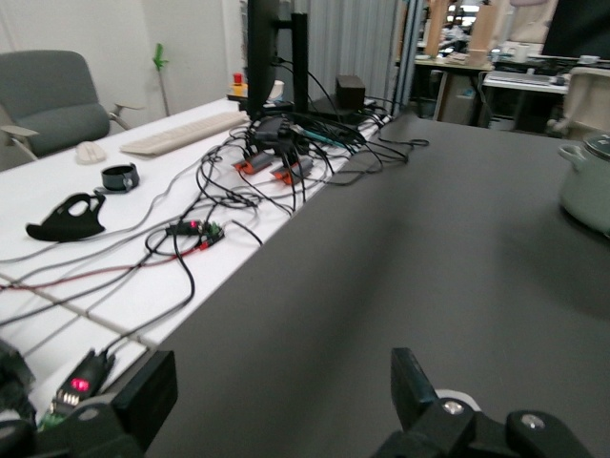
- viewer distance to the surface at column 522, row 215: 2.4 feet
- the surface at column 186, row 373 depth (from camera): 1.3 feet
- 3D distance between the surface at column 375, row 44 and the surface at column 522, row 215: 6.4 feet
- Distance (the surface at column 594, row 345, the surface at column 94, row 32): 8.4 feet
- the surface at column 594, row 345 camera depth: 1.5 feet
- the surface at column 94, row 32 distance from viewpoint: 6.7 feet
- the surface at column 474, row 63 depth estimate: 8.1 feet
